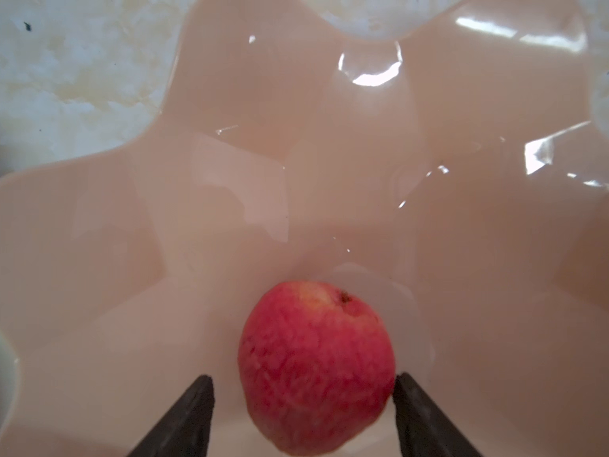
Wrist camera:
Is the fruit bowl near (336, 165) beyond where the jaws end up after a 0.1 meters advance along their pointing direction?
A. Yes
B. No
B.
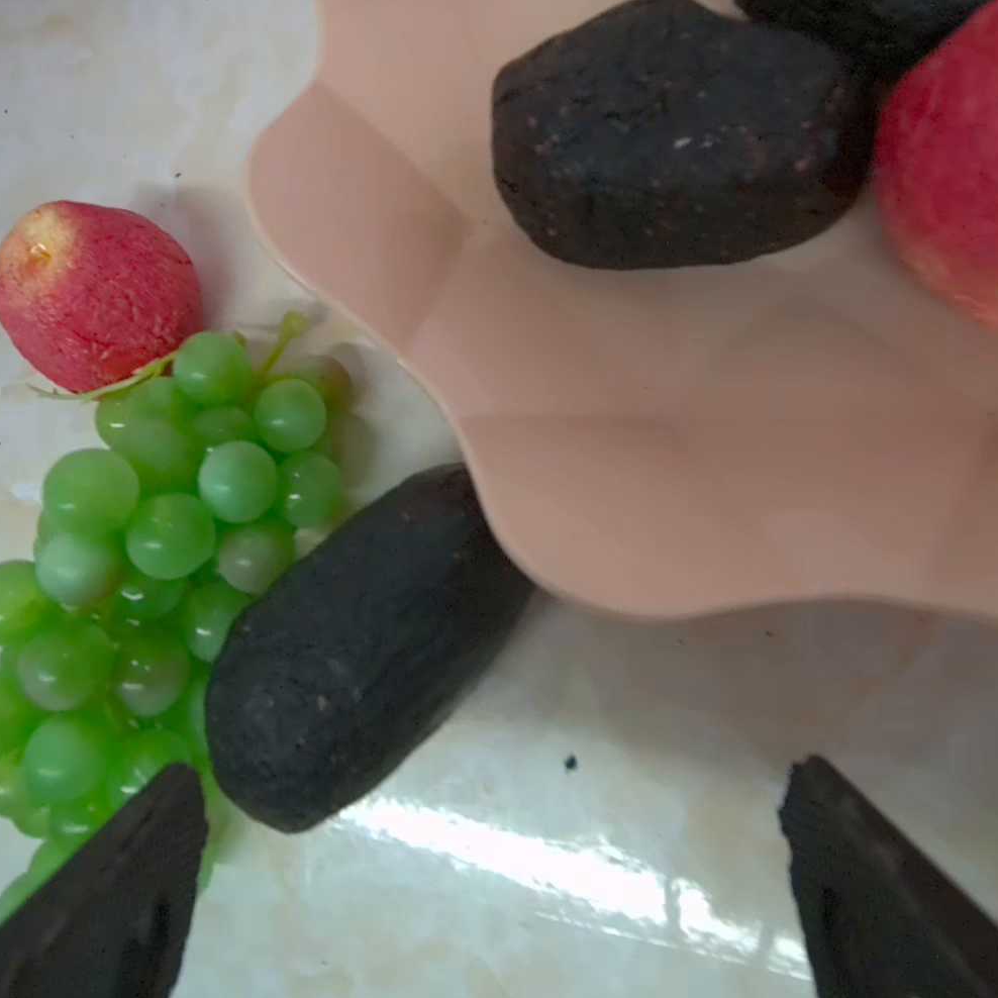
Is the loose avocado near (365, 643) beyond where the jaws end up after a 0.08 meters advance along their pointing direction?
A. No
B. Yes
A.
